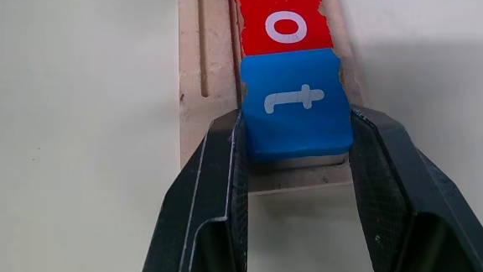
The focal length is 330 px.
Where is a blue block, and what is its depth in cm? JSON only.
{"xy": [295, 107], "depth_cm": 9.2}
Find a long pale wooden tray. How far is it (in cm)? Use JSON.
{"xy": [210, 56], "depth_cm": 11.7}
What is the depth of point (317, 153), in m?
0.088
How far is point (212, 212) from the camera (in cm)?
6.0
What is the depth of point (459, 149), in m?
0.110
